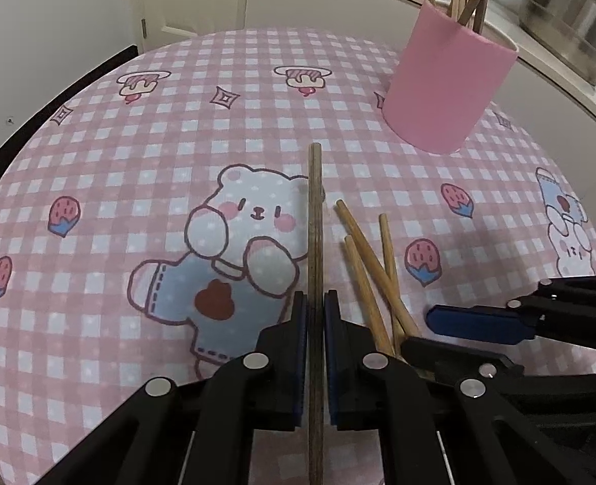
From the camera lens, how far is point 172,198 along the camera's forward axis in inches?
7.09

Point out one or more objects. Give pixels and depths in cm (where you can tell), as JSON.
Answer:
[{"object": "pink checked tablecloth", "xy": [110, 172], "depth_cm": 18.3}, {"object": "white counter", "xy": [558, 76], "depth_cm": 30.4}, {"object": "steel pot", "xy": [583, 25]}, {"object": "dark wooden chopstick", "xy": [314, 223], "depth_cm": 16.1}, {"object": "pink cup", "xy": [448, 81], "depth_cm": 17.8}]

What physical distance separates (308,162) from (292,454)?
17.6cm

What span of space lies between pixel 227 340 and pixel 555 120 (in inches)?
21.80

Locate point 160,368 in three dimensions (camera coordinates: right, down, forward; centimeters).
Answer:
(-6.7, 6.1, 13.4)

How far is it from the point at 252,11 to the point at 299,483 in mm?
653

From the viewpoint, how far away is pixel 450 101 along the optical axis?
0.190 meters

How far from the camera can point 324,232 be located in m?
0.184

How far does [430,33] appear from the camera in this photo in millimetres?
164

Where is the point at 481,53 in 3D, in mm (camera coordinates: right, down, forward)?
(117, -120, 150)

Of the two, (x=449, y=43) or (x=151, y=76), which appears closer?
(x=449, y=43)

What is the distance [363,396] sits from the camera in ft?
0.238

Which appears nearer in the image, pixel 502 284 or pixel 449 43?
pixel 449 43

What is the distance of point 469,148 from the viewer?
0.813 ft

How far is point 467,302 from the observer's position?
0.172 metres

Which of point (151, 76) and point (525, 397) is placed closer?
point (525, 397)

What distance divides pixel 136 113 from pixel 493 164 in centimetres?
31.3

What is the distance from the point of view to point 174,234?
169mm
